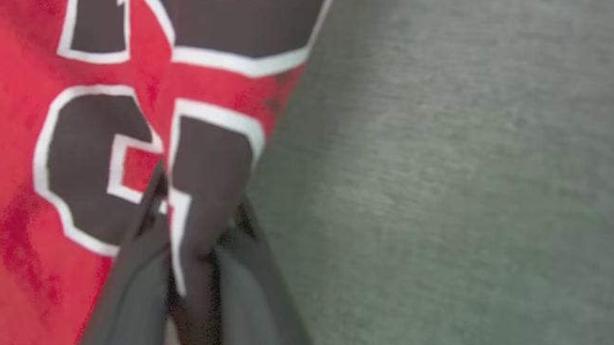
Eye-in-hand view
the point at x=531, y=334 depth estimate ... 11.3 centimeters
depth at the point at x=326, y=193 ... 11.8 centimeters
the bench at x=530, y=185 depth ... 11.0 centimeters
measured depth of the point at x=313, y=90 ... 11.7 centimeters
the point at x=552, y=0 distance from viewpoint ... 10.8 centimeters
